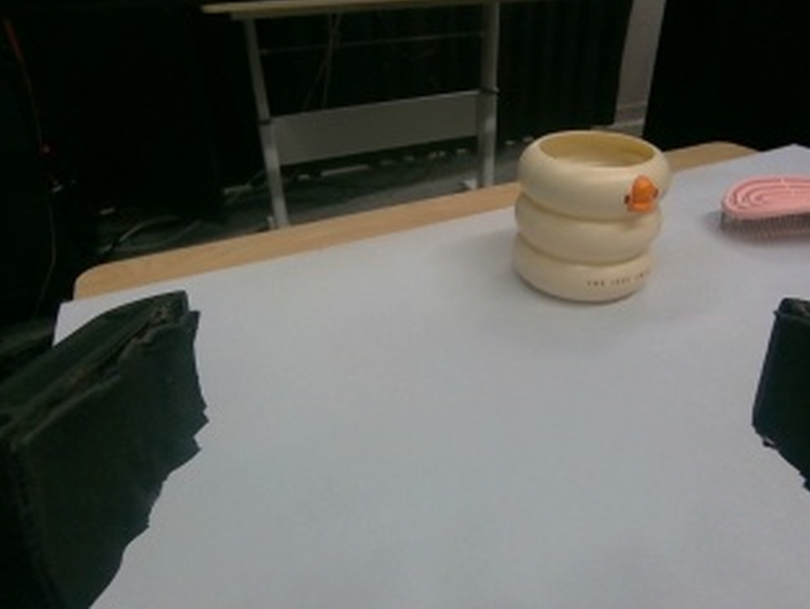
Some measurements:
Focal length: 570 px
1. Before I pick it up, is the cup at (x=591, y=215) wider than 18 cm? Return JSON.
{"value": false}
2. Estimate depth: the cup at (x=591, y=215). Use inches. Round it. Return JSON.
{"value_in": 14}
